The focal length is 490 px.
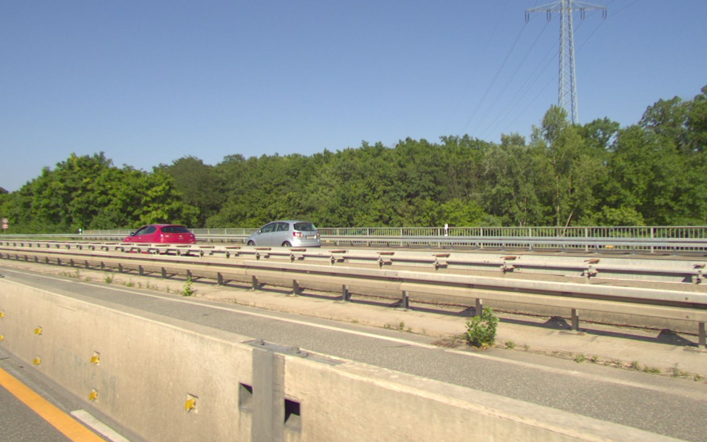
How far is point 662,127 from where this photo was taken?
55990mm

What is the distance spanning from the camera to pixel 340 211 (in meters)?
48.6

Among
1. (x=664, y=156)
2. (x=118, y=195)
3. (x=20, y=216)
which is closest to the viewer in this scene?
(x=664, y=156)

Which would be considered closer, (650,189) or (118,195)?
(650,189)

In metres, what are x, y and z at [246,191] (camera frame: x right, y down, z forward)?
(-14.94, -3.97, 69.09)

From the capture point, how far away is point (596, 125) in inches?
2380

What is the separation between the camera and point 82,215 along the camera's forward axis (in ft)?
204

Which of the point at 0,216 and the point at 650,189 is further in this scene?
the point at 0,216

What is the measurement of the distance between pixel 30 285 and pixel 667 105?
218 ft

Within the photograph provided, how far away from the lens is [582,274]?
759 centimetres

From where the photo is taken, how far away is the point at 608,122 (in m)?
62.0

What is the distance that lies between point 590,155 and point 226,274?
4498cm

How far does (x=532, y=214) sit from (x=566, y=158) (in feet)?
18.5

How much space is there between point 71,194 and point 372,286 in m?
70.8

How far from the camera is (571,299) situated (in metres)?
5.78

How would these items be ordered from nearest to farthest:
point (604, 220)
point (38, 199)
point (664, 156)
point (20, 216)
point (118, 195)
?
point (664, 156), point (604, 220), point (118, 195), point (38, 199), point (20, 216)

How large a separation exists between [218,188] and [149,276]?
2335 inches

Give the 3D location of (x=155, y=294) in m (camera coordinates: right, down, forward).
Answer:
(-4.48, 1.62, 11.29)

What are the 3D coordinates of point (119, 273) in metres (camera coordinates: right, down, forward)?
(-7.04, 1.54, 15.04)

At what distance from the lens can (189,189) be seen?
7232 cm

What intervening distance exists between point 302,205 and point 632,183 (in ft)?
115

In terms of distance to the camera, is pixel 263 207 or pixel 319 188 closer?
pixel 319 188

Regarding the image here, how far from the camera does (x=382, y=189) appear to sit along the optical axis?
167 feet
